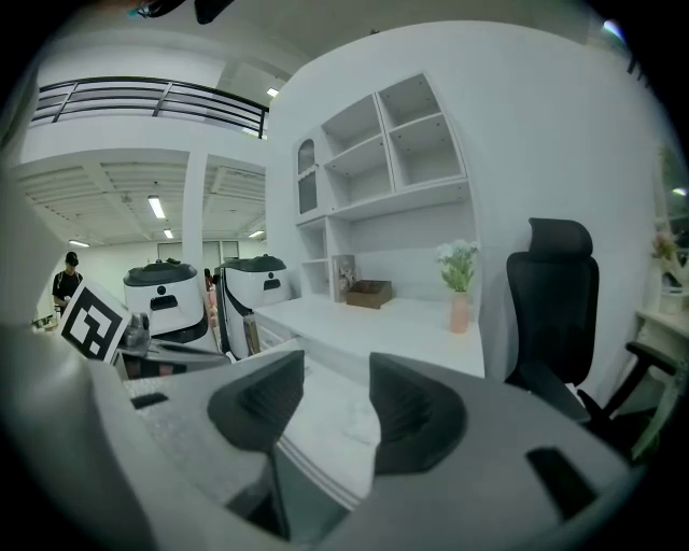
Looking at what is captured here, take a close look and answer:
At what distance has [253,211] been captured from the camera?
3.590 metres

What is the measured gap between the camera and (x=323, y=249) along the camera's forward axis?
1.236 meters

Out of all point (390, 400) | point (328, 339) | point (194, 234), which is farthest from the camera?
point (194, 234)

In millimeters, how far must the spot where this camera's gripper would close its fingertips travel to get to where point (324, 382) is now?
448

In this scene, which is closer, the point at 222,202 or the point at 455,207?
the point at 455,207

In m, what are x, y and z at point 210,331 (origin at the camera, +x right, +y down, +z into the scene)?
(-0.904, 0.414, 0.951)

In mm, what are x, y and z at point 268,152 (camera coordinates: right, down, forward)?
(-911, -1624, 1768)

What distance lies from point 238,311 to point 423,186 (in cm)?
138.1

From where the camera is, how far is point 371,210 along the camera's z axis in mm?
823

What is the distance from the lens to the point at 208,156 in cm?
130.7

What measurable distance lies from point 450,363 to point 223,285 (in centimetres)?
149.9

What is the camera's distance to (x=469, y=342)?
1.184ft

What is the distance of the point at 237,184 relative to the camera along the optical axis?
7.693ft

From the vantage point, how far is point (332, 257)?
2.978 feet

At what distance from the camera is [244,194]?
8.649 feet

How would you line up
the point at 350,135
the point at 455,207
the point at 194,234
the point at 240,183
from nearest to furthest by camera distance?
the point at 455,207
the point at 350,135
the point at 194,234
the point at 240,183

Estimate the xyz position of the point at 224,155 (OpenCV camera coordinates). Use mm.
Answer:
(-1316, -1389, 1416)

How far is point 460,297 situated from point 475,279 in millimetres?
124

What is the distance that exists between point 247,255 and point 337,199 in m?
3.931

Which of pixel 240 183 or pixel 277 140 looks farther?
pixel 240 183

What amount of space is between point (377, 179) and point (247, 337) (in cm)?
129.5

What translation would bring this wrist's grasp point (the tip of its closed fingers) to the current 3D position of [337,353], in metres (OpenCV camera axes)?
(0.008, 0.215, 0.408)

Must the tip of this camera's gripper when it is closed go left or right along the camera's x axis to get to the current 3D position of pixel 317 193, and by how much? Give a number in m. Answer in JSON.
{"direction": "left", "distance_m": 0.113}

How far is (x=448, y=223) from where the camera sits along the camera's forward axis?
695 mm

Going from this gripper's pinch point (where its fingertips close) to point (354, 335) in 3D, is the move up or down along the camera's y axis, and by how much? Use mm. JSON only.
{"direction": "down", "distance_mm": 147}

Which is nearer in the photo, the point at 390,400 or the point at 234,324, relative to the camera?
the point at 390,400

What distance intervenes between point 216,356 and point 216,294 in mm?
1471
